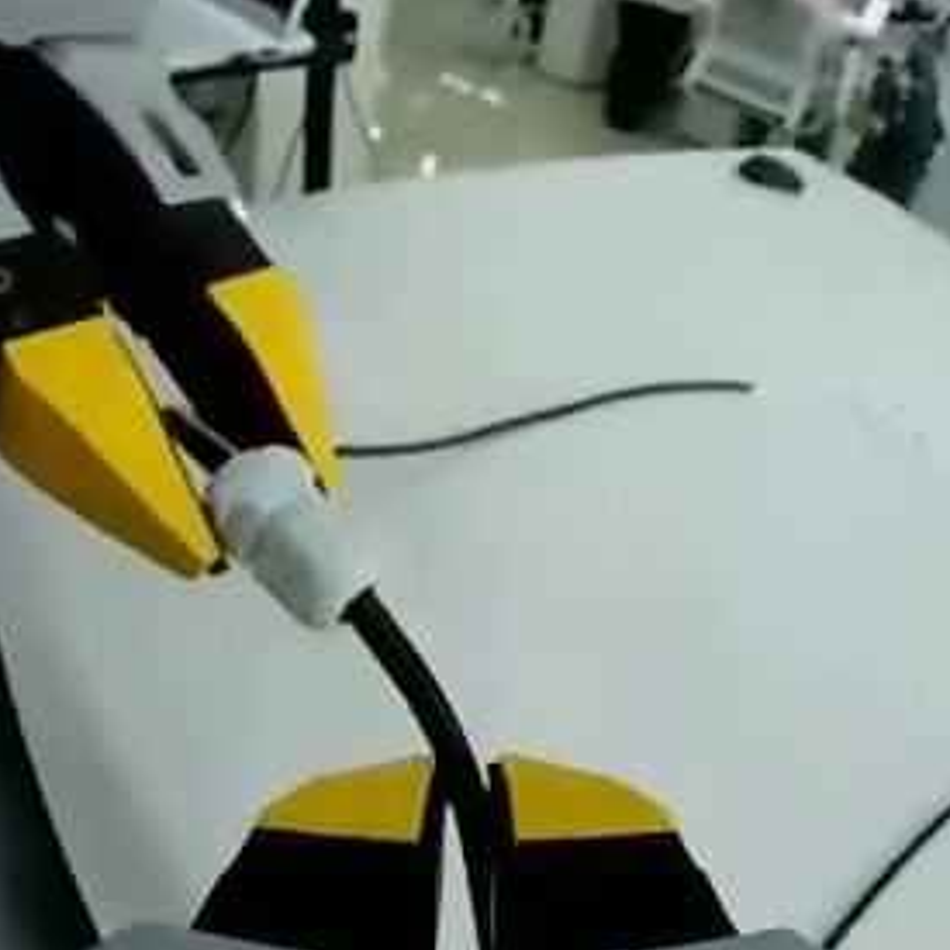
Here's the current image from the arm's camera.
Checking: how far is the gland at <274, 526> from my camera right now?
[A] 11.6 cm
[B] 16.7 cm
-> [A]
